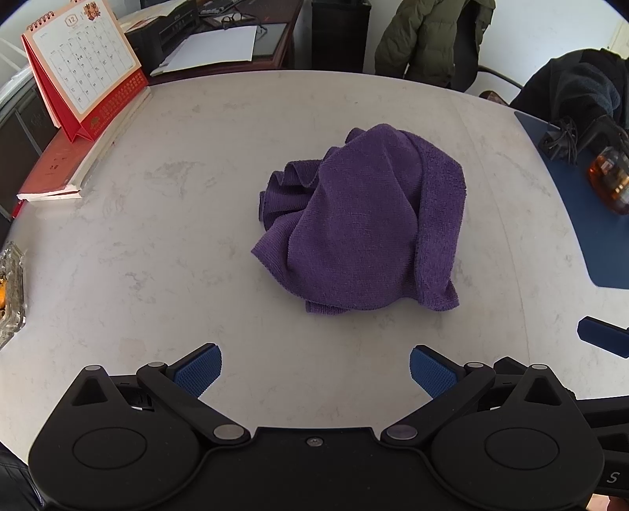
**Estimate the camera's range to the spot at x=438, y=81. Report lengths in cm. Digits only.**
76.2

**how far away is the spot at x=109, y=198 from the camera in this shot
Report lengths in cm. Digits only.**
32.0

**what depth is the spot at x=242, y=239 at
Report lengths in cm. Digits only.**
29.3

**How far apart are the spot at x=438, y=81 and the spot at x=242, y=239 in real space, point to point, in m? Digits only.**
0.898

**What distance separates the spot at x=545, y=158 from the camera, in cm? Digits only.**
38.0

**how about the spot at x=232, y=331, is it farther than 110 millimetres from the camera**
yes

